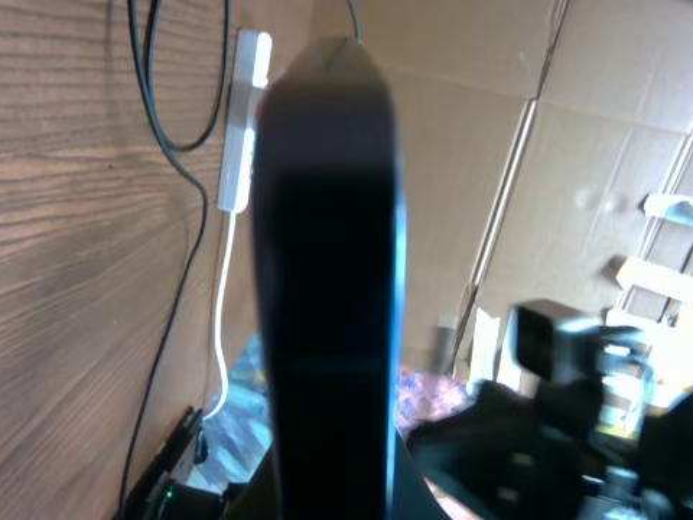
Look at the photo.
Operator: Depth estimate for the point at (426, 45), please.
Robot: approximately 87.8 centimeters
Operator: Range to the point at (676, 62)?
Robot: approximately 85.1 centimeters
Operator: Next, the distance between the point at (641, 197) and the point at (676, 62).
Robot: approximately 24.7 centimeters
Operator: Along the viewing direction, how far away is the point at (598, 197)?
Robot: approximately 92.4 centimeters
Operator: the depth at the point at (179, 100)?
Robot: approximately 40.1 centimeters
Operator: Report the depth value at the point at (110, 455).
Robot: approximately 42.4 centimeters
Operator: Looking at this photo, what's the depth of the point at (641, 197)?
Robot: approximately 91.6 centimeters
